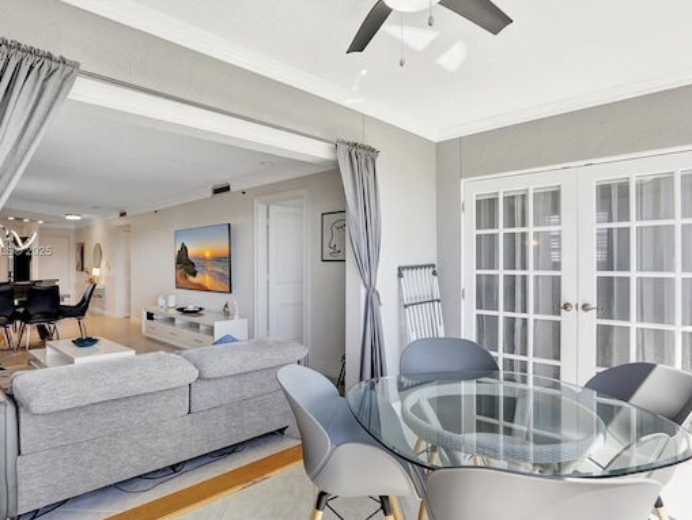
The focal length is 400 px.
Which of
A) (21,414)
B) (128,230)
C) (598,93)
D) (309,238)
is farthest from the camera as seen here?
(128,230)

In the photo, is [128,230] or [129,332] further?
[128,230]

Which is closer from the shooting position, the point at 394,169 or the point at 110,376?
the point at 110,376

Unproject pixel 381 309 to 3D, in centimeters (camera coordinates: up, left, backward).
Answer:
(-43, -29, -354)

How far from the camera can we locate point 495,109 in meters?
3.65

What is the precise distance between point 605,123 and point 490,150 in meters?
0.90

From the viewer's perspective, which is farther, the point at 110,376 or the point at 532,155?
the point at 532,155

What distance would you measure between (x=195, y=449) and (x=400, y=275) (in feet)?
7.12

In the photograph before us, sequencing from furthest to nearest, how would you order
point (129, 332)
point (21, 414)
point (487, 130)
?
point (129, 332) > point (487, 130) > point (21, 414)

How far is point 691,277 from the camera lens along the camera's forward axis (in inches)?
120

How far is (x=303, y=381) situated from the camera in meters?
2.03

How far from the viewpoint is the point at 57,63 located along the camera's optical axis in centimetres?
174

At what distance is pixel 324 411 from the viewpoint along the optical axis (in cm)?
204

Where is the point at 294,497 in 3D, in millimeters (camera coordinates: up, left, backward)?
(-1351, 302, -2310)

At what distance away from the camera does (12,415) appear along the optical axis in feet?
5.89

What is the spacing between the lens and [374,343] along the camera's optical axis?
3323mm

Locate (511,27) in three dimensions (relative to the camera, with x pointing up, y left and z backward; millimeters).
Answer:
(1337, -946, -2384)

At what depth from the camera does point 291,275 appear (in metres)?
5.57

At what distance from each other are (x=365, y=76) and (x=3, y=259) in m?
9.49

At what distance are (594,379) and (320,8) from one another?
2.61 m

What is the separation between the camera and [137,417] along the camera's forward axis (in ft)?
7.16

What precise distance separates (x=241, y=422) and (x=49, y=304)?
4.95m

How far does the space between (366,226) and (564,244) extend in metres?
1.67
